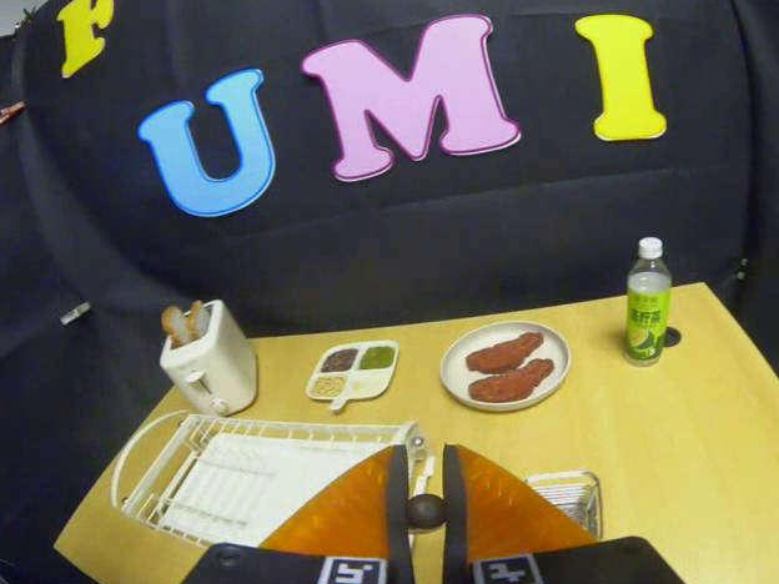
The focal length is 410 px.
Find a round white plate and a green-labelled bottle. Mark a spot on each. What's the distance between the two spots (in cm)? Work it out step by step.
Round white plate: at (551, 352), depth ≈ 61.4 cm
Green-labelled bottle: at (648, 306), depth ≈ 48.7 cm
Difference in the image plane ≈ 13.4 cm
Depth difference = 61.4 − 48.7 = 12.7 cm
Straight-line distance = √(difference in the image plane² + depth difference²) = √(13.4² + 12.7²) = 18.5 cm
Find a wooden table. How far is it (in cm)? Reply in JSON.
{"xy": [720, 442], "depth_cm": 37.4}
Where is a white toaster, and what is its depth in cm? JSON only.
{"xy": [210, 365], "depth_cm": 59.6}
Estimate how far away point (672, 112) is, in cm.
65.1
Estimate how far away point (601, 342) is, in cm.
61.6
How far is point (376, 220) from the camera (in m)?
0.781
